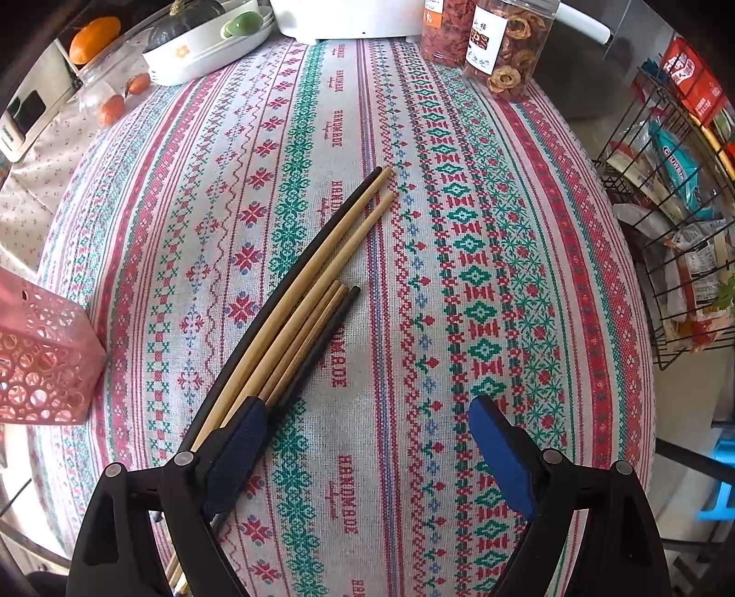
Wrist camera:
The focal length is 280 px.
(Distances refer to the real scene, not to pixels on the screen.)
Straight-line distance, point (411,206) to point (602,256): 4.9 in.
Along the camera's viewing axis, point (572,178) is 5.5 in out.
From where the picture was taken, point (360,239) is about 5.2 in away.
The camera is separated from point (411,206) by 5.5 in.
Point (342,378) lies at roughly 4.8 in from the camera.
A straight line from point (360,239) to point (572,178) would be 6.2 in long.
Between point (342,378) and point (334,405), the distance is 0.5 in.
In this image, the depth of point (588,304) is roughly 4.8 in.
